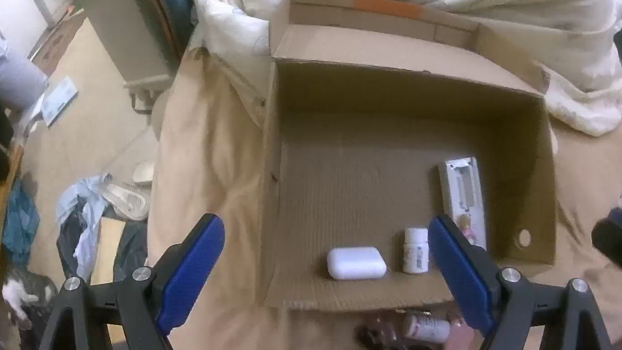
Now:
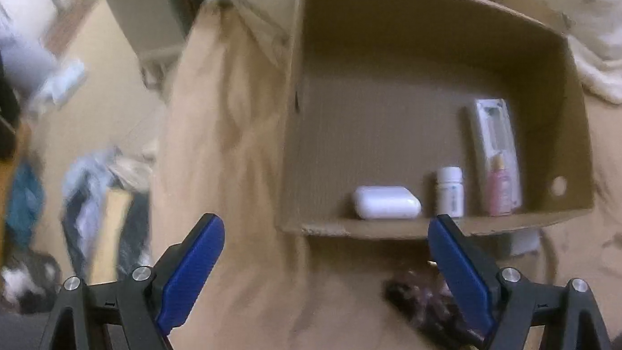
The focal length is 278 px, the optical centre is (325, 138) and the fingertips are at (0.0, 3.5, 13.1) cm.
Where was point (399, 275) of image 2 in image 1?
[369, 322]
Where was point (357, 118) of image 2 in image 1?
[332, 183]
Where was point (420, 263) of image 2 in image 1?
[387, 312]
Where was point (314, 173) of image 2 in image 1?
[291, 235]
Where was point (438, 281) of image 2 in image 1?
[405, 325]
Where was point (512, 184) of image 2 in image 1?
[477, 240]
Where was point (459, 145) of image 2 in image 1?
[429, 204]
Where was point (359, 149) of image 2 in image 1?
[333, 213]
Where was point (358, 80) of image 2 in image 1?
[333, 146]
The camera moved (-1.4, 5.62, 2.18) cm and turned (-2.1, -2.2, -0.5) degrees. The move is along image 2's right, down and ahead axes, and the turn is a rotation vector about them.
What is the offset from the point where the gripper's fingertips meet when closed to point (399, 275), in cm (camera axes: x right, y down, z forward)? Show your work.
Match in image 1: (369, 322)
Lens distortion: too large to triangulate
Estimated depth ~ 21.7 cm
Right of the camera ~ 6.5 cm
Down from the camera ~ 12.0 cm
From the fingertips = (right, down, depth) - fingertips = (6.5, 12.0, 21.7) - (0.0, 3.5, 13.1) = (6.5, 8.5, 8.6) cm
Would closing now pinch that exact spot? no
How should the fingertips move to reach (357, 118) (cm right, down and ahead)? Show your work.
Match in image 1: (332, 183)
Lens distortion: small
Without the rotation = (332, 183) rotated by (2.1, 2.2, 0.5) degrees = (342, 173)
Parallax in y = 173 - 118 = 55 px
Pixels from centre = 173 - 138 = 35 px
Depth = (focal length * move down - pixels from centre * move ahead) / parallax = (278 * 5.62 - 35 * 2.18) / 55 = (1562.36 - 76.3) / 55 = 1486.06 / 55 = 27.0 cm
Right of the camera = (x - centre x) * depth / focal length = (357 - 325) * 27.0 / 278 = 3.1 cm
Down from the camera = (y - centre y) * depth / focal length = (118 - 138) * 27.0 / 278 = -1.9 cm
From the fingertips = (right, down, depth) - fingertips = (3.1, -1.9, 27.0) - (0.0, 3.5, 13.1) = (3.1, -5.4, 13.9) cm
Would closing now pinch that exact spot? no
